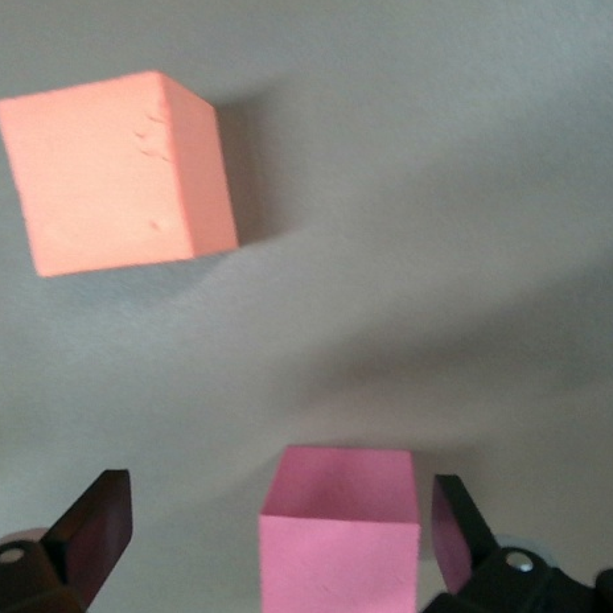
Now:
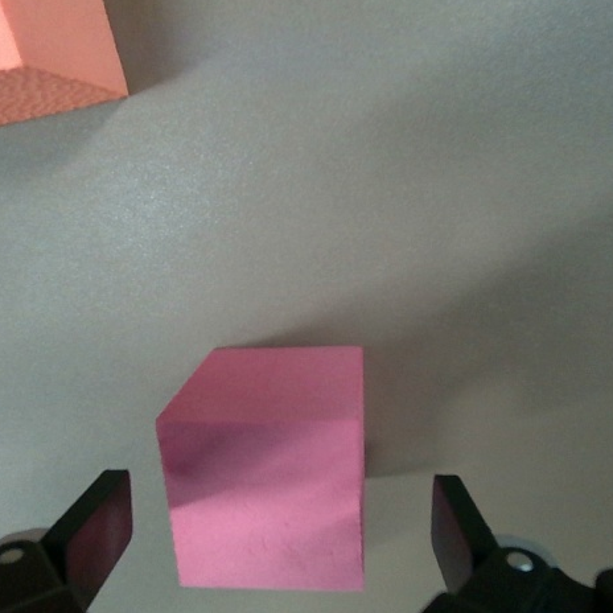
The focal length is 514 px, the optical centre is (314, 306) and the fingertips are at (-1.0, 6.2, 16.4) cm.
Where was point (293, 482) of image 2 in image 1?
[363, 573]
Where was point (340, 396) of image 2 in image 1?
[398, 500]
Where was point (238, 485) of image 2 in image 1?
[321, 572]
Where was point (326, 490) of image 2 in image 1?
[389, 580]
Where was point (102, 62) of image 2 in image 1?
[226, 231]
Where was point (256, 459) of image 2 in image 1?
[337, 553]
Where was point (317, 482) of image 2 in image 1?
[382, 574]
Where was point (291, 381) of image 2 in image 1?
[357, 483]
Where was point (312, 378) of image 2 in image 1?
[373, 481]
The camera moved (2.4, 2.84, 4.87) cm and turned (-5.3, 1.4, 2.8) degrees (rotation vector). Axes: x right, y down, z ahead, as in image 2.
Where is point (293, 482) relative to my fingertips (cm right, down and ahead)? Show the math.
Match in image 1: (363, 573)
Lens distortion: small
Corrected for the turn = (363, 573) rotated by (5.3, -1.4, -2.8) degrees = (360, 512)
Shift in x = 360 − 293 = 67 px
Pixels from centre = 360 − 314 = 46 px
Depth = (focal length × move right − pixels from centre × move ahead) / shift = (514 × 2.4 − 46 × 4.87) / 67 = (1233.6 − 224.02) / 67 = 1009.58 / 67 = 15.1 cm
Right of the camera = (x − centre x) × depth / focal length = (293 − 314) × 15.1 / 514 = -0.6 cm
Down from the camera = (y − centre y) × depth / focal length = (482 − 306) × 15.1 / 514 = 5.2 cm
Offset = (right, down, depth) − fingertips = (-0.6, 5.2, 15.1) − (-1.0, 6.2, 16.4) = (0.4, -1.0, -1.3) cm
Would the fingertips close on that exact spot? maybe
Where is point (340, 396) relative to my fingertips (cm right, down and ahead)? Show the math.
Match in image 1: (398, 500)
Lens distortion: small
Corrected for the turn = (398, 500) rotated by (5.3, -1.4, -2.8) degrees = (391, 443)
Shift in x = 391 − 340 = 51 px
Pixels from centre = 391 − 314 = 77 px
Depth = (focal length × move right − pixels from centre × move ahead) / shift = (514 × 2.4 − 77 × 4.87) / 51 = (1233.6 − 374.99) / 51 = 858.61 / 51 = 16.8 cm
Right of the camera = (x − centre x) × depth / focal length = (340 − 314) × 16.8 / 514 = 0.8 cm
Down from the camera = (y − centre y) × depth / focal length = (396 − 306) × 16.8 / 514 = 2.9 cm
Offset = (right, down, depth) − fingertips = (0.8, 2.9, 16.8) − (-1.0, 6.2, 16.4) = (1.8, -3.3, 0.4) cm
Would the fingertips close on that exact spot? no
